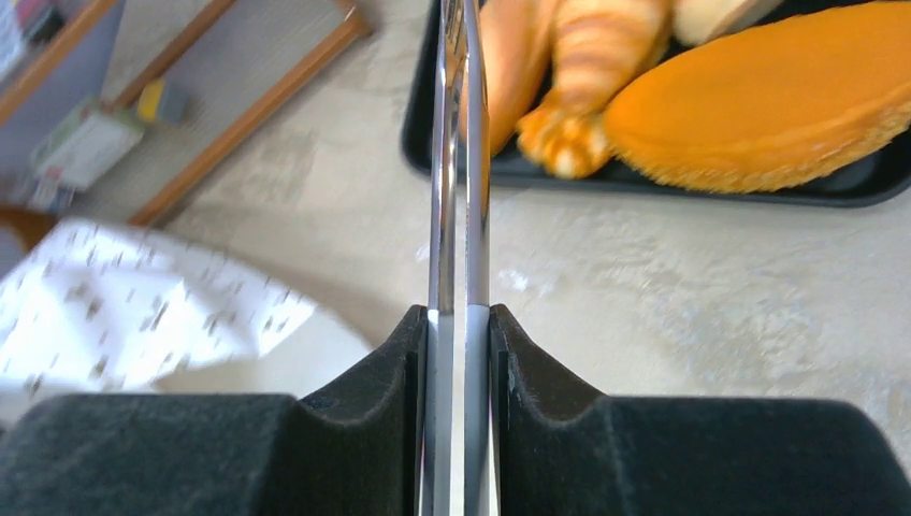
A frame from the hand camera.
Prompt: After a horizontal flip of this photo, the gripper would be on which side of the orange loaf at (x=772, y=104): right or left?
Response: right

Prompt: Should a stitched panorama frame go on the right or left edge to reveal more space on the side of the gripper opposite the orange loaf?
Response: left

